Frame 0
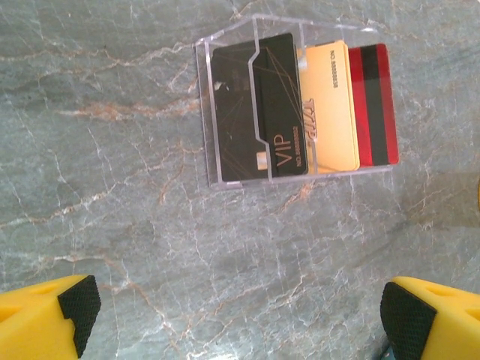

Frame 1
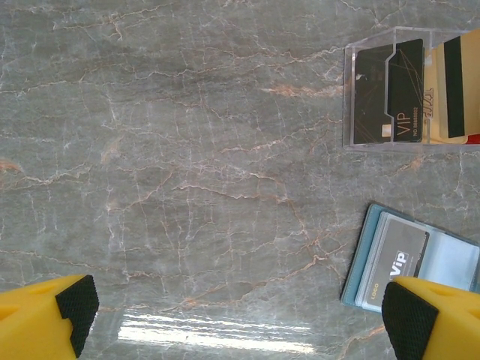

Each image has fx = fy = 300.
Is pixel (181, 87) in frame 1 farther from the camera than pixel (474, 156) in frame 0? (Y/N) N.
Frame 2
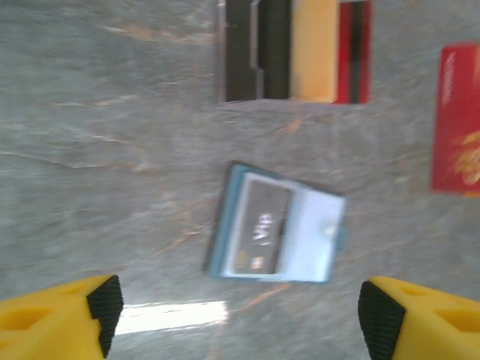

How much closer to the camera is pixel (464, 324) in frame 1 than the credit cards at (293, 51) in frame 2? 0.170 m.
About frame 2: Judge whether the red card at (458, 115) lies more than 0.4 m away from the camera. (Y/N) N.
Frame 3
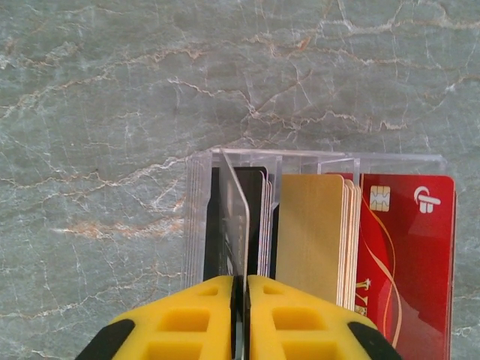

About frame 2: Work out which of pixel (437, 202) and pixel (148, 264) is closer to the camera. Pixel (148, 264).
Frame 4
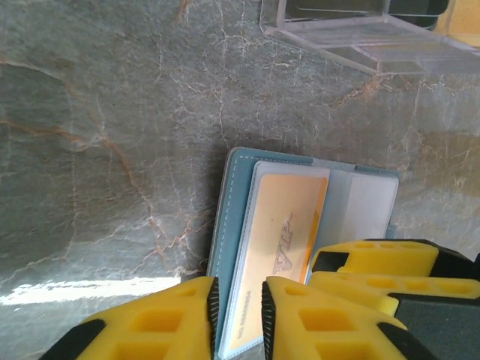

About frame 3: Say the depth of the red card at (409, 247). 0.122 m.
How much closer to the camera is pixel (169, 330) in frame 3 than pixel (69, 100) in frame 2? 0.134 m.
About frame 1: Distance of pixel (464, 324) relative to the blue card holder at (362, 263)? 0.243 m.
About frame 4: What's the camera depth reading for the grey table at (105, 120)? 0.098 m.
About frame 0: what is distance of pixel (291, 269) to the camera 0.239 m.
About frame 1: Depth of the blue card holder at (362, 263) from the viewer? 0.288 m.
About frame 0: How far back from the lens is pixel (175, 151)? 0.193 m.
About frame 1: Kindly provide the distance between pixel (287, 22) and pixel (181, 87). 0.121 m.
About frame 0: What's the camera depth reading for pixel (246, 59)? 0.188 m.
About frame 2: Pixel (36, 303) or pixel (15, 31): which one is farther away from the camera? Pixel (15, 31).
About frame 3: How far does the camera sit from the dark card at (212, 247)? 0.145 m.
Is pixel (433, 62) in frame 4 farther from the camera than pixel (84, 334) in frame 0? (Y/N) Y.
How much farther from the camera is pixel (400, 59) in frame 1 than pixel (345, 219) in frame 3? 0.139 m.
